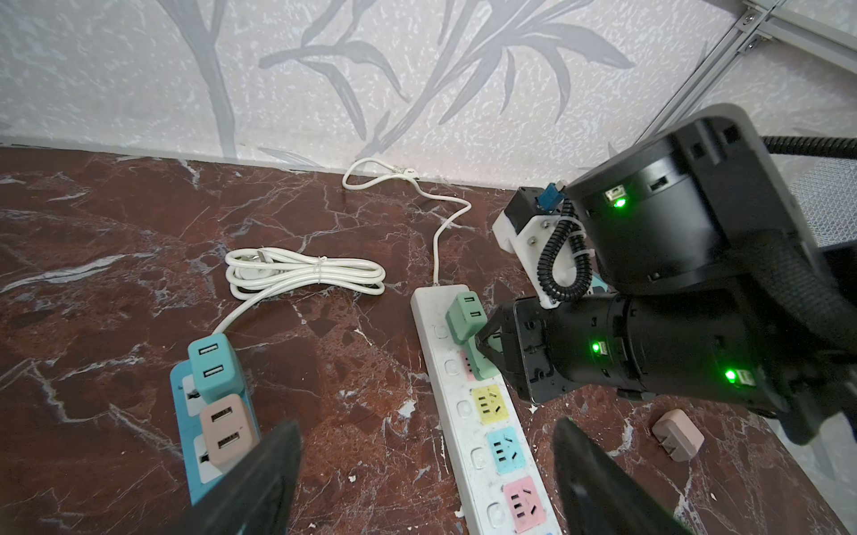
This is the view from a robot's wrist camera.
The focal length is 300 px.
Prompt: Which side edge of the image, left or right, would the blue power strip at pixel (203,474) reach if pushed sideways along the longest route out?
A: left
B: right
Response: B

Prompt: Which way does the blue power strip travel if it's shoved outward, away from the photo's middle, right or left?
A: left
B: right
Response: A

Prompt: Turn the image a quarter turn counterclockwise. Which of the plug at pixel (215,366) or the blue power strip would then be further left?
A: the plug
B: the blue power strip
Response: A

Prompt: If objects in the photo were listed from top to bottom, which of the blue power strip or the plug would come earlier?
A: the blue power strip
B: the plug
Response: B

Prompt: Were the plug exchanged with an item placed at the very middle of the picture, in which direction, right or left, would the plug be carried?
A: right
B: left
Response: A

